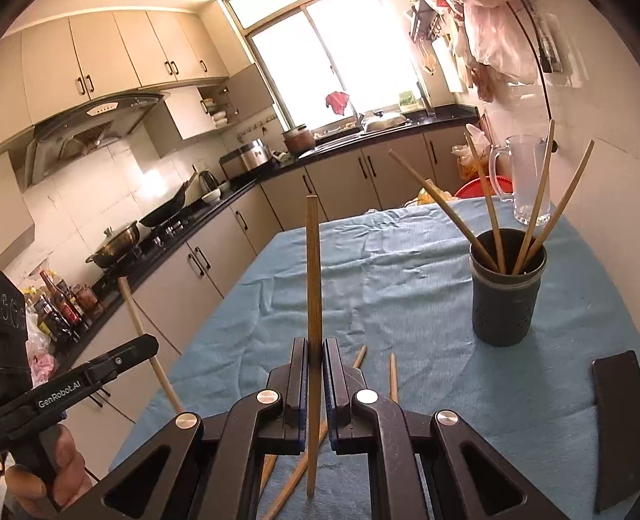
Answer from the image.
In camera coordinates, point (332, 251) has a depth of 53.0 cm.
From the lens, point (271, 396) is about 7.3 cm away.
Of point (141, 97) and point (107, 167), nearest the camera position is point (141, 97).
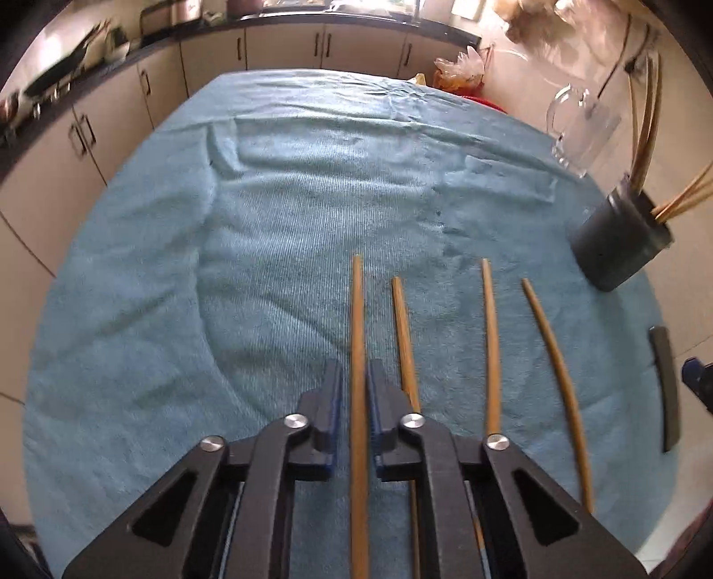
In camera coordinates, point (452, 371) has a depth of 13.7 cm.
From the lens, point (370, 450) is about 11.2 cm away.
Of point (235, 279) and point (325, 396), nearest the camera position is point (325, 396).
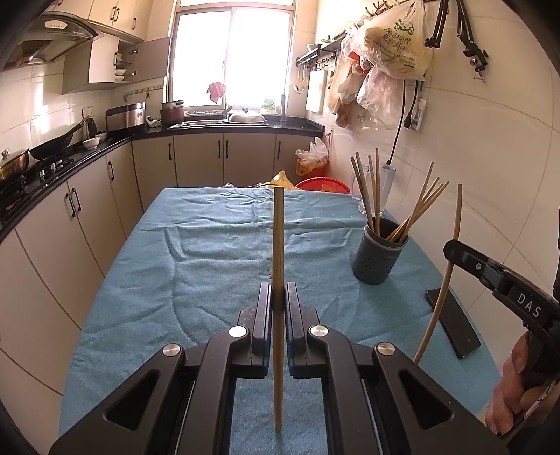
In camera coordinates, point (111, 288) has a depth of 27.4 cm.
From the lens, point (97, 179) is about 87.5 cm away.
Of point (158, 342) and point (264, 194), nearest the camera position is point (158, 342).
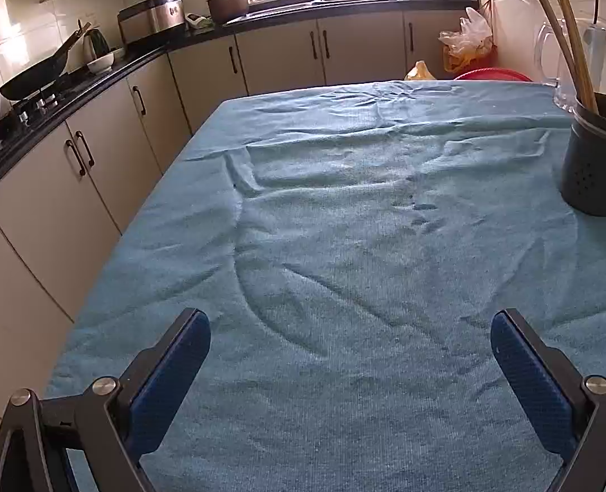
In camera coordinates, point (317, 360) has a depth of 21.2 cm.
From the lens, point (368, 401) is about 18.5 cm away.
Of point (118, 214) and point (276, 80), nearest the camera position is point (118, 214).
